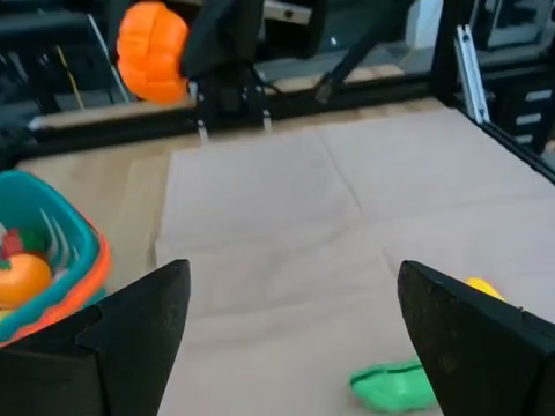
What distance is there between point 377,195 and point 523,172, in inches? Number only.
7.3
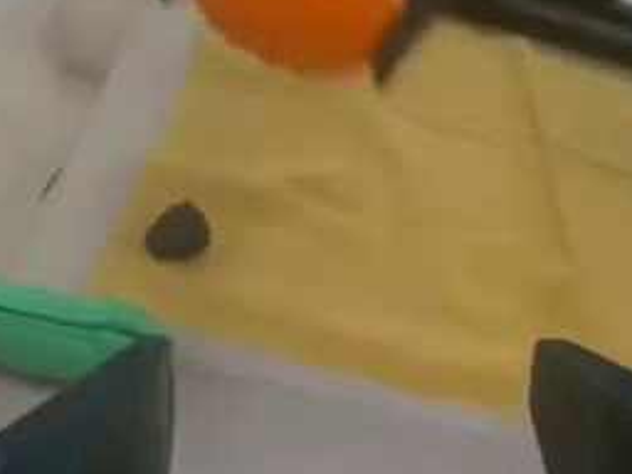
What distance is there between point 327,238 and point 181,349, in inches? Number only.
4.0
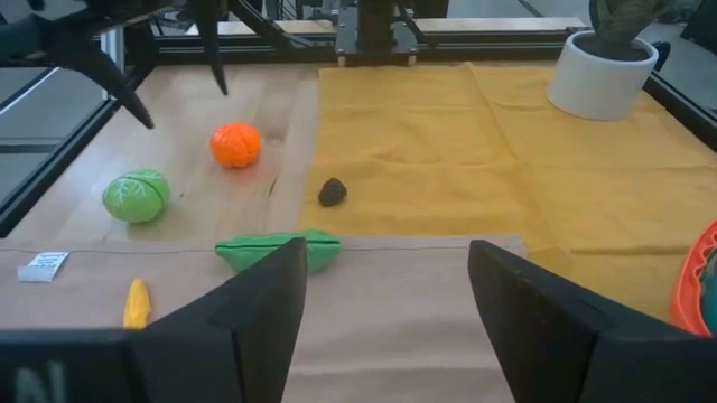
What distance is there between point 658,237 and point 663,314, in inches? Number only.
3.2
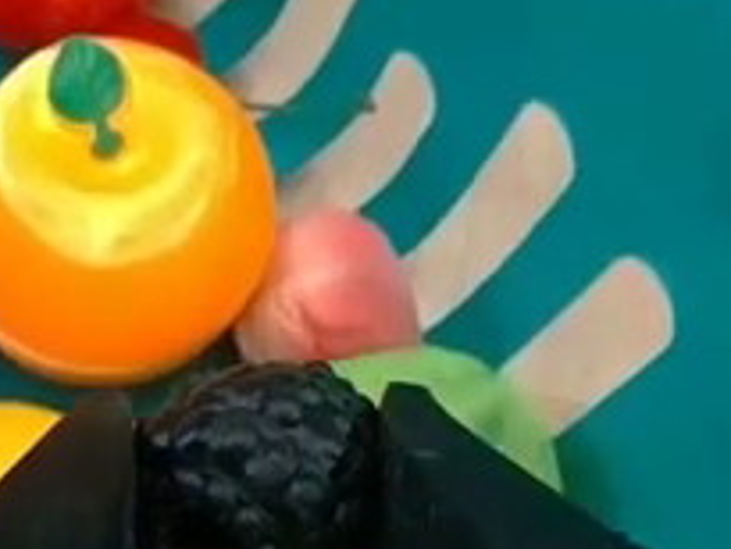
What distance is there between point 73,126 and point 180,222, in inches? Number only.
0.8
